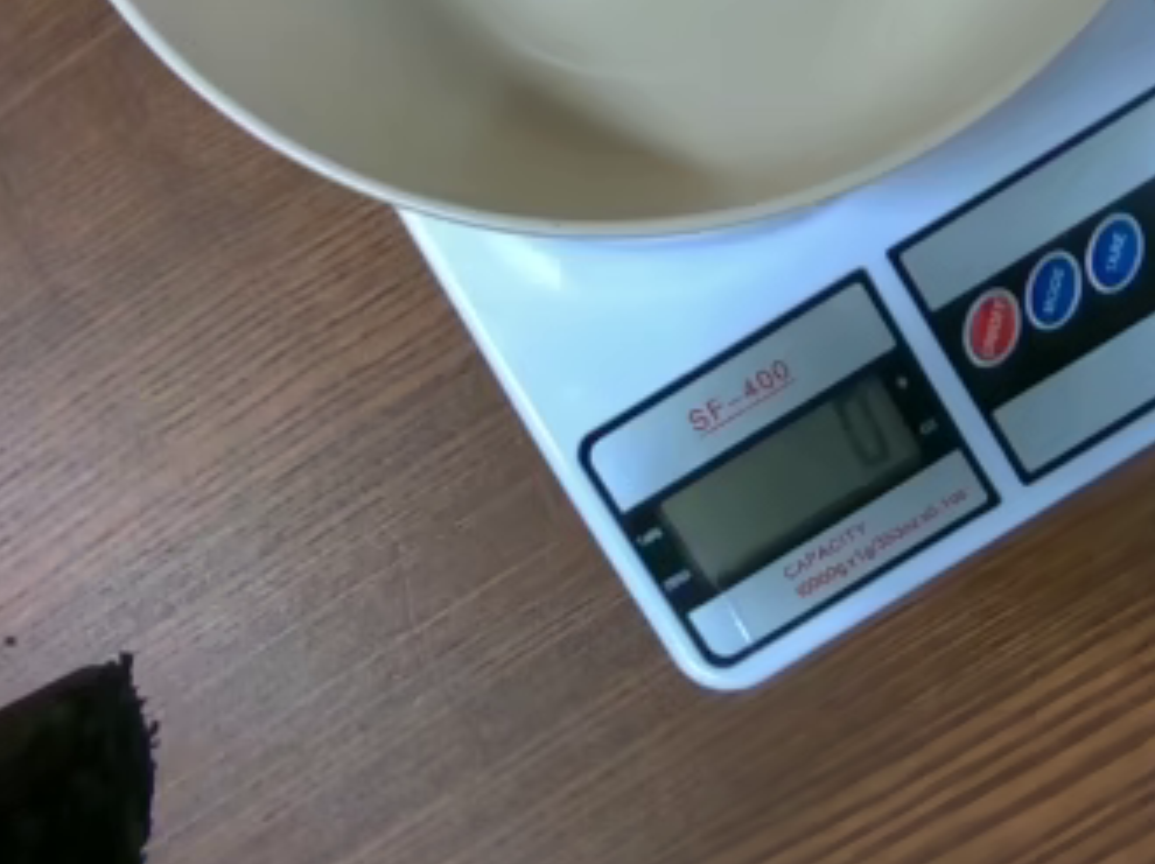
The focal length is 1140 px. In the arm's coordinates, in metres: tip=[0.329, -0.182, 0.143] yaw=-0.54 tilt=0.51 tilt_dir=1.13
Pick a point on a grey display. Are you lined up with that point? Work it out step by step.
Grey display: at (834, 456)
Going straight down, the gripper lands at: (733, 535)
Gap right in the picture ≈ 0.021 m
Gap up in the picture ≈ 0.016 m
Picture right, in the arm's axes = (cos(yaw), sin(yaw)) = (cos(-0.54), sin(-0.54)) = (0.858, -0.514)
Picture up, in the arm's axes = (-sin(yaw), cos(yaw)) = (0.514, 0.858)
Move = gap right × picture right + gap up × picture up = 0.021 × (0.858, -0.514) + 0.016 × (0.514, 0.858) = (0.026, 0.003) m
Goal = tip + move = (0.329, -0.182) + (0.026, 0.003) = (0.355, -0.179) m
Length of the move = √(0.026² + 0.003²) = 0.026 m
Lined up (within 0.02 m)? 0.026 ≥ 0.02, so no
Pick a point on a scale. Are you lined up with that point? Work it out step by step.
Scale: at (820, 390)
Going straight down, the gripper lands at: (733, 535)
Gap right in the picture ≈ 0.018 m
Gap up in the picture ≈ 0.029 m
Picture right, in the arm's axes = (cos(yaw), sin(yaw)) = (cos(-0.54), sin(-0.54)) = (0.858, -0.514)
Picture up, in the arm's axes = (-sin(yaw), cos(yaw)) = (0.514, 0.858)
Move = gap right × picture right + gap up × picture up = 0.018 × (0.858, -0.514) + 0.029 × (0.514, 0.858) = (0.030, 0.016) m
Goal = tip + move = (0.329, -0.182) + (0.030, 0.016) = (0.359, -0.166) m
Length of the move = √(0.030² + 0.016²) = 0.034 m
Lined up (within 0.02 m)? 0.034 ≥ 0.02, so no
